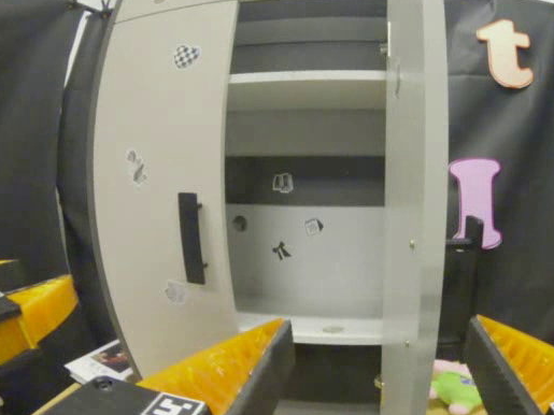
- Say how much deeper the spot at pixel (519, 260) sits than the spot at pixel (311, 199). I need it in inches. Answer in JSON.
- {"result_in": 5.0}
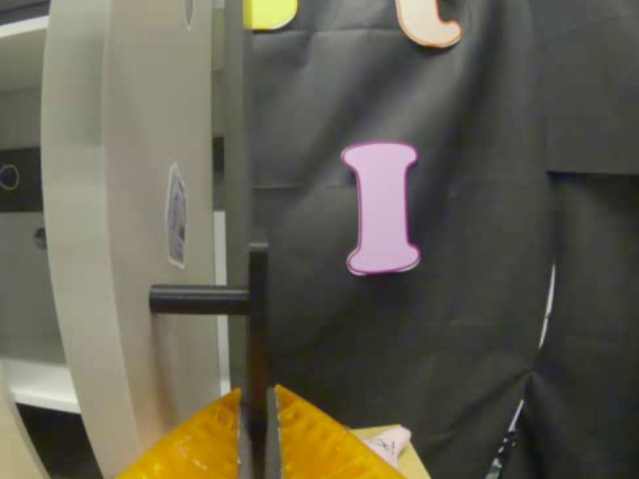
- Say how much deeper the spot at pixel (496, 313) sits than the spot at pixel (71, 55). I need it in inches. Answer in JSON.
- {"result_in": 37.8}
